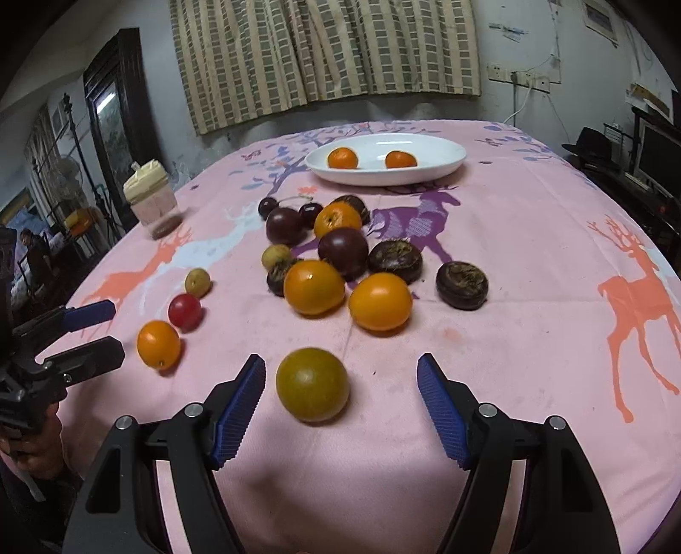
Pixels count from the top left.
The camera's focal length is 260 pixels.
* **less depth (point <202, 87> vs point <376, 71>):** Point <376, 71>.
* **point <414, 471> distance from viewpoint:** 0.093 m.
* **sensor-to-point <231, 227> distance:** 0.310 m.
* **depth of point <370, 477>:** 0.094 m.
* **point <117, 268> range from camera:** 0.309 m.
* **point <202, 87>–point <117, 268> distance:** 1.228 m.
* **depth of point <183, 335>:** 0.183 m.
